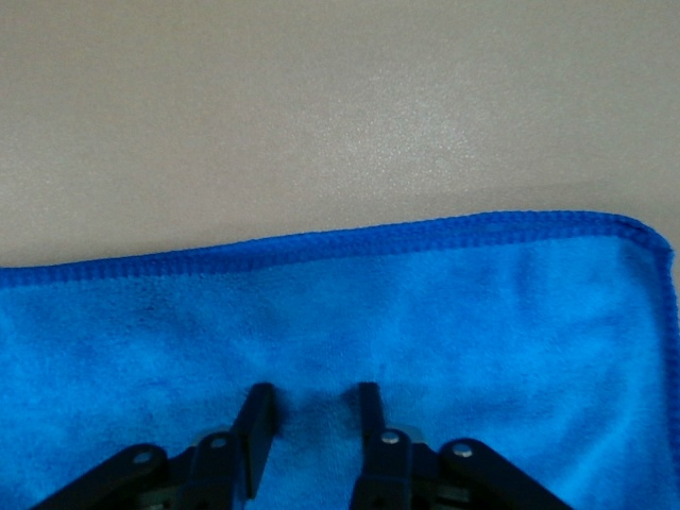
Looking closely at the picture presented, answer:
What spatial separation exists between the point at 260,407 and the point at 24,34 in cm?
15.0

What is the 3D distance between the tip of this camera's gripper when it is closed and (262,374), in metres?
0.03

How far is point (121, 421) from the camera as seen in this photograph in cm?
15.2

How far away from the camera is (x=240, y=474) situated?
11.2 centimetres

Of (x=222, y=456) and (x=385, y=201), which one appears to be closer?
(x=222, y=456)

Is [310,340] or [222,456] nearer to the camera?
[222,456]

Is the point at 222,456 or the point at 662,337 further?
the point at 662,337

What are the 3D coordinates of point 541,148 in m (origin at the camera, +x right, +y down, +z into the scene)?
(0.072, -0.039, 0.147)

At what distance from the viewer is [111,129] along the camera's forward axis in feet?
0.47

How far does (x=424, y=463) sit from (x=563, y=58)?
14.2 cm

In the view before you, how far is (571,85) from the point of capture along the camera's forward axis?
5.72 inches

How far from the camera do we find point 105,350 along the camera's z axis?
0.489 feet

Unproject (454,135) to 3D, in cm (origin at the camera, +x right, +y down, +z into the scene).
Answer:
(4.0, -4.3, 14.6)

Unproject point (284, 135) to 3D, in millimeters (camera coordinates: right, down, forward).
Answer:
(-21, -43, 144)

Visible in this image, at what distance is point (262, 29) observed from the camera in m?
0.14

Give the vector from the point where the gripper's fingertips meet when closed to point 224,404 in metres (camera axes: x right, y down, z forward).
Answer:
(-0.033, -0.005, -0.012)

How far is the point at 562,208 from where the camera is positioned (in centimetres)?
15.1

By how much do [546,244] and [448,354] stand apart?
0.171 ft

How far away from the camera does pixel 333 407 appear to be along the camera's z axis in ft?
0.50

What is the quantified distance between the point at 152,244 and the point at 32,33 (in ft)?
0.26

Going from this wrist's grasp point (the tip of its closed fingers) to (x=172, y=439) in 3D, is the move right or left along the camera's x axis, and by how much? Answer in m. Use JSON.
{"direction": "left", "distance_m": 0.053}

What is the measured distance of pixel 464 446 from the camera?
4.28 inches

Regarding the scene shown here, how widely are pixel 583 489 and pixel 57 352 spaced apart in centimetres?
20.0

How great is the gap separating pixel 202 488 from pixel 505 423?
10.9 centimetres

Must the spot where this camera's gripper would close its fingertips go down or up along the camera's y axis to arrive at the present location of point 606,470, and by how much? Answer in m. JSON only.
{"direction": "down", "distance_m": 0.019}
